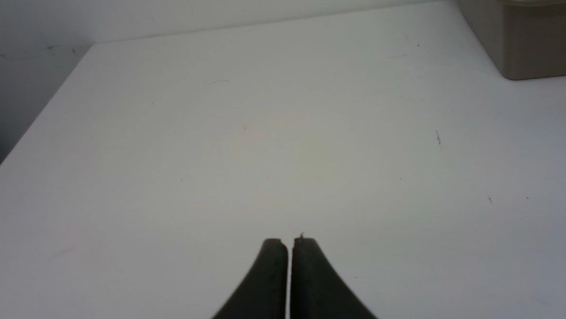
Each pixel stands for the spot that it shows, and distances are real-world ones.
line length point (298, 173) to point (345, 224) = 6.3 cm
measured distance point (149, 239) to point (509, 151) = 27.3 cm
distance from camera to point (139, 8) = 55.8 cm
